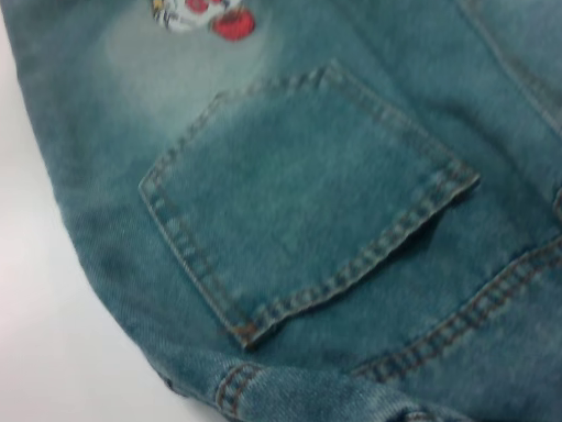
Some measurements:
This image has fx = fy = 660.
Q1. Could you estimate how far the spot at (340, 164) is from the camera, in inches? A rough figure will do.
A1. approximately 12 inches

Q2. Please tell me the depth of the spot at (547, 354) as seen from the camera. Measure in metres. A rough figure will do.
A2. approximately 0.23 metres

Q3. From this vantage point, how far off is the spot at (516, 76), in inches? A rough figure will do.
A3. approximately 12 inches

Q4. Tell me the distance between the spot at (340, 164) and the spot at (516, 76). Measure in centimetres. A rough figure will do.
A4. approximately 9 centimetres

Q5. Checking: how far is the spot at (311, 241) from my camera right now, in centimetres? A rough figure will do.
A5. approximately 29 centimetres

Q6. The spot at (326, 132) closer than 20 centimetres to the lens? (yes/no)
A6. no

